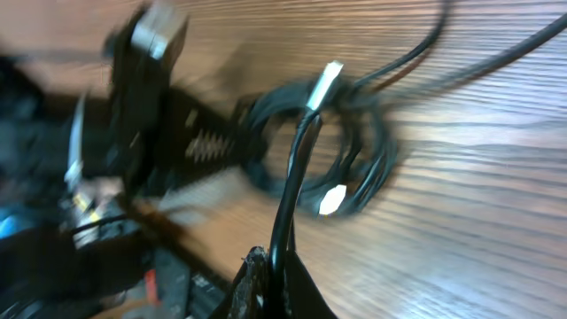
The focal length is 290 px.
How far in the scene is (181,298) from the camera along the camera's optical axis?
31.6 centimetres

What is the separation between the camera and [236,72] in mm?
288

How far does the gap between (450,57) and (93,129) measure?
21.0 cm

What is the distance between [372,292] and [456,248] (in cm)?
6.8

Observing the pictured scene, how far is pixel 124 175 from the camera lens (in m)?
0.16

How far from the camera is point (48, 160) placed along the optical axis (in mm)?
151

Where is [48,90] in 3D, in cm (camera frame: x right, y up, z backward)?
(-13.1, 3.8, -16.0)

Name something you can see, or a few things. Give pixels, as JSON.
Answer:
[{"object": "silver-tipped plug", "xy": [323, 83]}, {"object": "single cable", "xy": [288, 199]}]

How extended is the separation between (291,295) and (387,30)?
18.9cm

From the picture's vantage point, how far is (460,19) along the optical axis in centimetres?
16.8

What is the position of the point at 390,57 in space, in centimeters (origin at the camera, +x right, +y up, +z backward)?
(7.4, 6.8, -19.4)

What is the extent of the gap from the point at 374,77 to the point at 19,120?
211 mm

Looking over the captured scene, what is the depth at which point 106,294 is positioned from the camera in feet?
1.02

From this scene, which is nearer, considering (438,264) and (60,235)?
(438,264)

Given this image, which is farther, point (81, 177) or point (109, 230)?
point (109, 230)

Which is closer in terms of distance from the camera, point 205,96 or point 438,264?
point 438,264

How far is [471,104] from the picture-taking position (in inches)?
6.54

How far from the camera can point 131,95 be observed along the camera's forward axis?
0.15m
